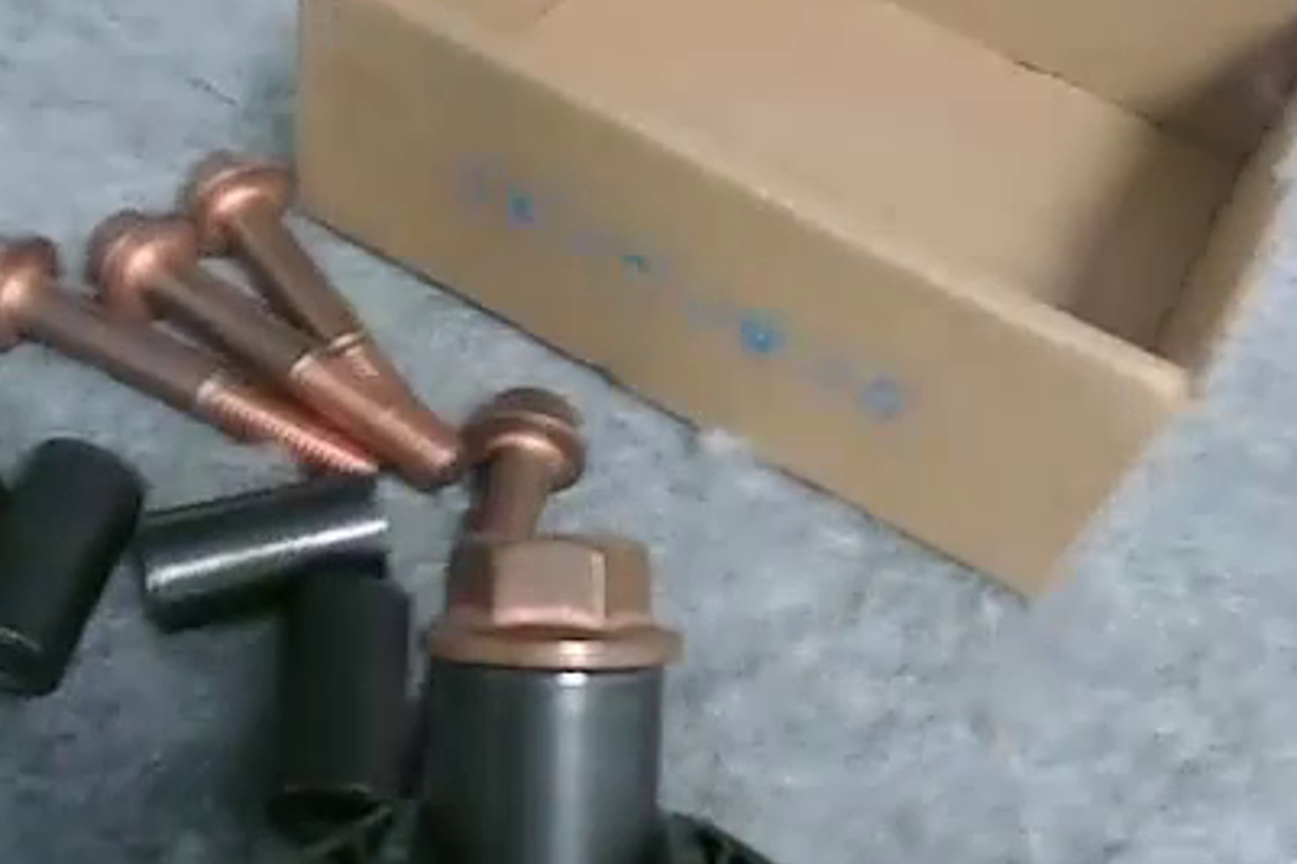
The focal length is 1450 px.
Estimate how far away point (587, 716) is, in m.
0.116
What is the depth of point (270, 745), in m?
0.205
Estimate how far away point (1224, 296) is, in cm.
22.7
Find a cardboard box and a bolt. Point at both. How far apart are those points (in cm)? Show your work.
Cardboard box: at (855, 114), depth ≈ 31.4 cm
Bolt: at (143, 257), depth ≈ 24.0 cm
Difference in the image plane ≈ 13.7 cm
Depth difference = 31.4 - 24.0 = 7.4 cm
Straight-line distance = sqrt(difference in the image plane^2 + depth difference^2) = sqrt(13.7^2 + 7.4^2) = 15.6 cm
